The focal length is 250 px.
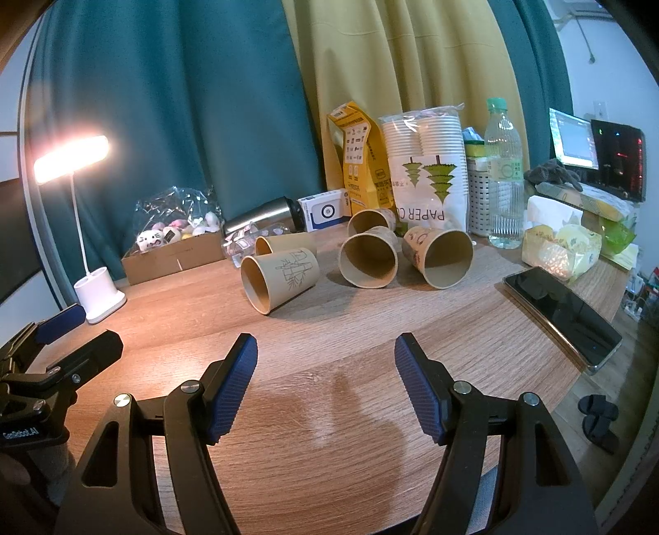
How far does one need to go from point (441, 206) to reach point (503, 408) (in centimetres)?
35.8

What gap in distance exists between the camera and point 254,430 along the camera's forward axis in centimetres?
16.0

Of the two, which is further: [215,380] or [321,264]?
[321,264]

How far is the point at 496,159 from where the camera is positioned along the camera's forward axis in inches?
11.28

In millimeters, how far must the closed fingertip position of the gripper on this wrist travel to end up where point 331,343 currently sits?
118

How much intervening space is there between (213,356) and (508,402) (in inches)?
10.33

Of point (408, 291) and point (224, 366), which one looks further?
point (408, 291)

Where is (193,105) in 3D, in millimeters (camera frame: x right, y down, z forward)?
(-316, -394, 451)

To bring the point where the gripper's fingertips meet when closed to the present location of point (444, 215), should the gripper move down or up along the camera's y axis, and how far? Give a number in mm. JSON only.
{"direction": "up", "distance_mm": 125}

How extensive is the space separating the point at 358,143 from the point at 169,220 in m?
0.449

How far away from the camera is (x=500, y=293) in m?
0.248

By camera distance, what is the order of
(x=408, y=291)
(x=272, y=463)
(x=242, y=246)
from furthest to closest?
(x=242, y=246)
(x=408, y=291)
(x=272, y=463)

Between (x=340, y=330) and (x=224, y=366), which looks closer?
(x=224, y=366)

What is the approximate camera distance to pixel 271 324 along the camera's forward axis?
286 millimetres

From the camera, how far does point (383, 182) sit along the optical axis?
46.5 centimetres

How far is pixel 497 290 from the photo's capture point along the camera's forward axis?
0.832 ft

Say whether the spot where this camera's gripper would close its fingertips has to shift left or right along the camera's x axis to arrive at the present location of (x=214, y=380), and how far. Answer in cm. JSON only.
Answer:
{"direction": "left", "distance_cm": 4.1}

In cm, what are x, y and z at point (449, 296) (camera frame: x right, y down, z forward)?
(14.4, 3.0, 26.9)

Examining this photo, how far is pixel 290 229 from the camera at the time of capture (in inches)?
21.63

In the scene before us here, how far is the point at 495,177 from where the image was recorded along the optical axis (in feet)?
0.990

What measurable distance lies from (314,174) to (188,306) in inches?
16.43

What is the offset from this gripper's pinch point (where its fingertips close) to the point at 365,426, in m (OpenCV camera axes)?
(0.027, 0.074, 0.024)

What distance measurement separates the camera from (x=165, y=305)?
36.1cm

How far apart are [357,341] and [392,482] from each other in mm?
142

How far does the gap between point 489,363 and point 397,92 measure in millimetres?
641

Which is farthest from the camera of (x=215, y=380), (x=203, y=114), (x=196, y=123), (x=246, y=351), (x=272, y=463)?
(x=196, y=123)

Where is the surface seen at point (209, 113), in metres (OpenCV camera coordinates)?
(-0.257, -0.346, 0.436)
